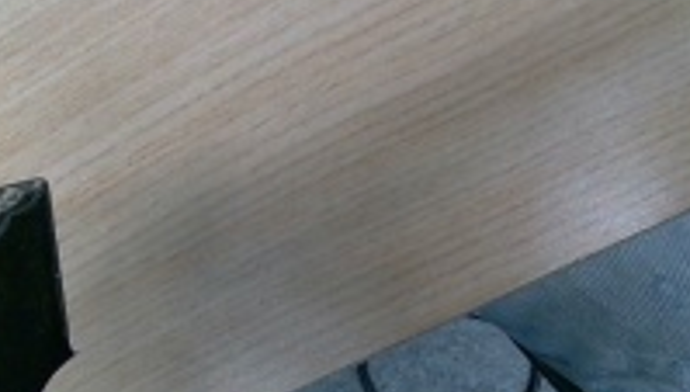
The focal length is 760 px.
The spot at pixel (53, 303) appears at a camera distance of 0.085 meters.
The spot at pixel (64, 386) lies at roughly 0.129 meters from the camera.
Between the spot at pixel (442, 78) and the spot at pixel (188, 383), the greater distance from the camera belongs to the spot at pixel (188, 383).
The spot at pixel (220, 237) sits 0.118 meters from the camera.
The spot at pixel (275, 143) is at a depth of 0.111 meters.
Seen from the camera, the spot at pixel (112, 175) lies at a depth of 0.115 meters.
